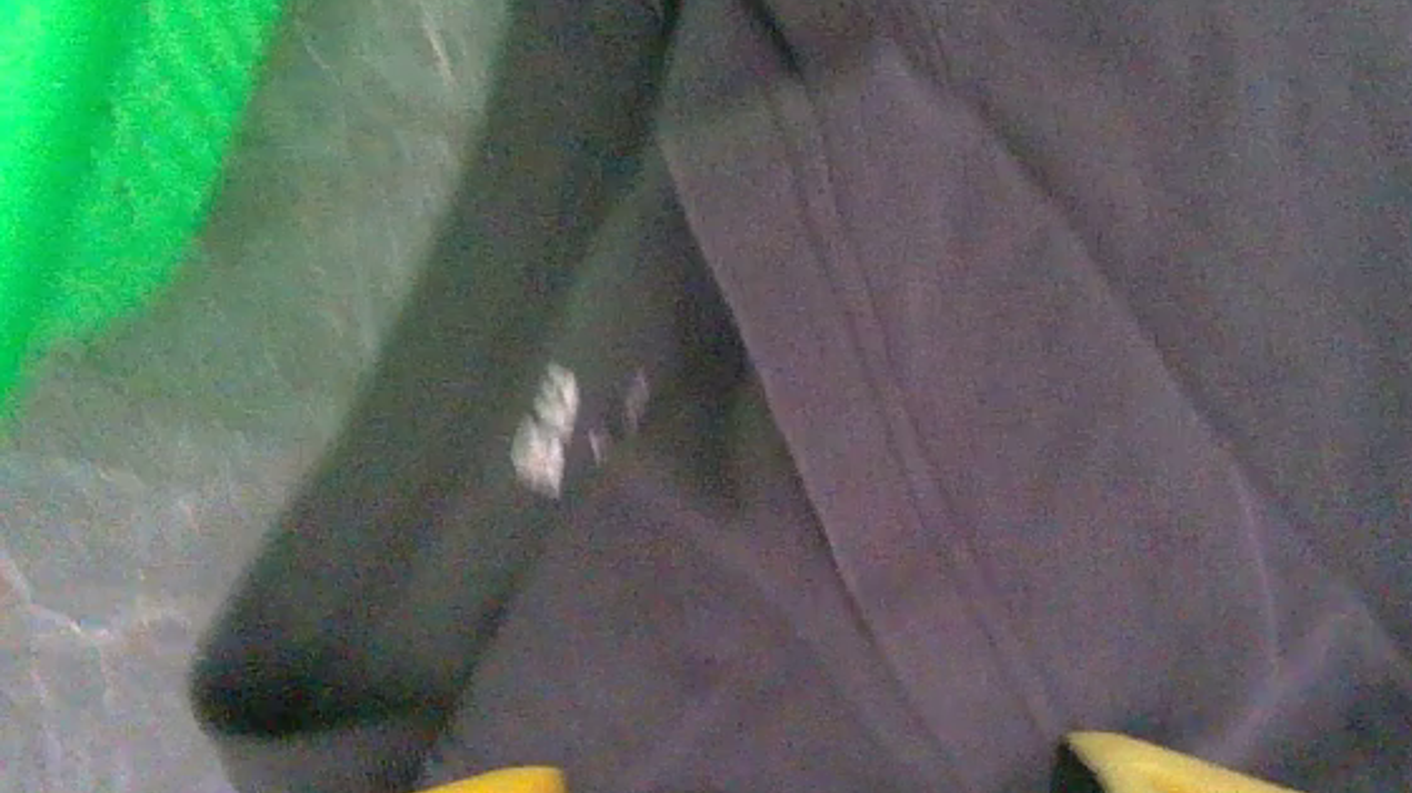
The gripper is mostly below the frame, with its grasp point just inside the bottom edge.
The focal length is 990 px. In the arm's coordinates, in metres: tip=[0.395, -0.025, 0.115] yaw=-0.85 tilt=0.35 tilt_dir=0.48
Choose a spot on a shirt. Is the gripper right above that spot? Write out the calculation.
Shirt: pixel (1008, 318)
Where the gripper would land: (766, 541)
Error right in the picture ~ 0.048 m
Error up in the picture ~ 0.043 m
Picture right, in the arm's axes = (cos(yaw), sin(yaw)) = (cos(-0.85), sin(-0.85)) = (0.660, -0.751)
Picture up, in the arm's axes = (-sin(yaw), cos(yaw)) = (0.751, 0.660)
Move = error right * picture right + error up * picture up = 0.048 * (0.660, -0.751) + 0.043 * (0.751, 0.660) = (0.064, -0.008) m
New position = tip + move = (0.395, -0.025) + (0.064, -0.008) = (0.459, -0.033) m
Length of the move = sqrt(0.064**2 + (-0.008)**2) = 0.064 m
Lined up (within 0.02 m)? 0.064 >= 0.02, so no
